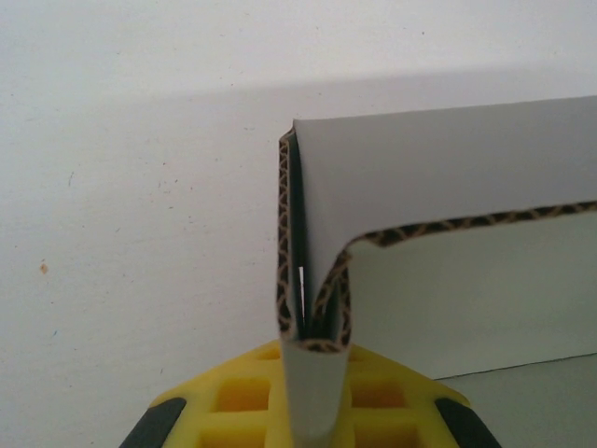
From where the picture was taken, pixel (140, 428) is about 0.06m away.
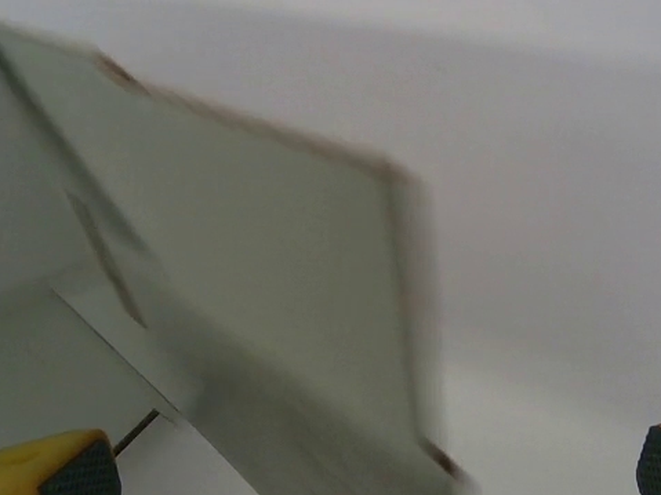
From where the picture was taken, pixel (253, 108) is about 0.28m away.
